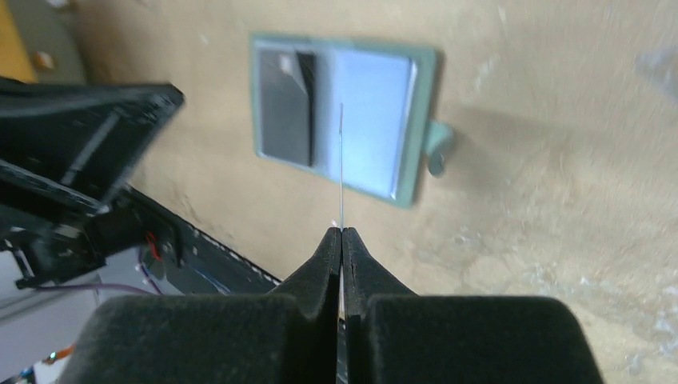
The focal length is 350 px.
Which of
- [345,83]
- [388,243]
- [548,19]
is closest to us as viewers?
[548,19]

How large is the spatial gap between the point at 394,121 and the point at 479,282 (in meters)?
0.122

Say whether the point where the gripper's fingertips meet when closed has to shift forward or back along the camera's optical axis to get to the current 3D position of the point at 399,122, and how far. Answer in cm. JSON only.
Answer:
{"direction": "forward", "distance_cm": 7.2}

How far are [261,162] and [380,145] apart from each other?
0.457 feet

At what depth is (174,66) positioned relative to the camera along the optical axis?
0.364m

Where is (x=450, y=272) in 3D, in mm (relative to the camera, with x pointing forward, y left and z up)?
(244, -74, -52)

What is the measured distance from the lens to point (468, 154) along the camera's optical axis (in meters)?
0.211

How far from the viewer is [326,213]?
29.9cm

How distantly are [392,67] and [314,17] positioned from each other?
0.254 ft

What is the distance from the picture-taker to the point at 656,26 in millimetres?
147

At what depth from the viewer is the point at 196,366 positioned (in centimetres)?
3.0

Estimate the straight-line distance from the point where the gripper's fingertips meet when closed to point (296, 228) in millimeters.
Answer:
185

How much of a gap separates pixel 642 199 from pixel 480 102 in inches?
3.65

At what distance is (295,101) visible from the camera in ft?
0.854

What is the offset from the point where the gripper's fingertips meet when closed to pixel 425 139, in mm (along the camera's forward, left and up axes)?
(72, -53, 52)

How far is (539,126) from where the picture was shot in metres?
0.185

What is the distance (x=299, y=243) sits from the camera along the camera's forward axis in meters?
0.332

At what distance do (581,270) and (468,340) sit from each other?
205 millimetres

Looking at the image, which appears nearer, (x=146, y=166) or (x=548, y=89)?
(x=548, y=89)

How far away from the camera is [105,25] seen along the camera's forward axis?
16.69 inches

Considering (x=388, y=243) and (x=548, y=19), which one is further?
(x=388, y=243)

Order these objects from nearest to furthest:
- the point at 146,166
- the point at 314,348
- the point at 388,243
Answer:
the point at 314,348 → the point at 388,243 → the point at 146,166

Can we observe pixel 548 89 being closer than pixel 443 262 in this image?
Yes

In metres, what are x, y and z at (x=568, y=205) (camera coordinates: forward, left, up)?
(0.188, -0.122, -0.004)

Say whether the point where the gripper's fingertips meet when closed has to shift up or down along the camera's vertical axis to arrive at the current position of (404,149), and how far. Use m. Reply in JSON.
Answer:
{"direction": "up", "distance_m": 0.047}

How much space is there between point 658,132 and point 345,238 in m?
0.153

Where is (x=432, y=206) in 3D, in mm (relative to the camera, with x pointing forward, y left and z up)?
(237, -59, -5)
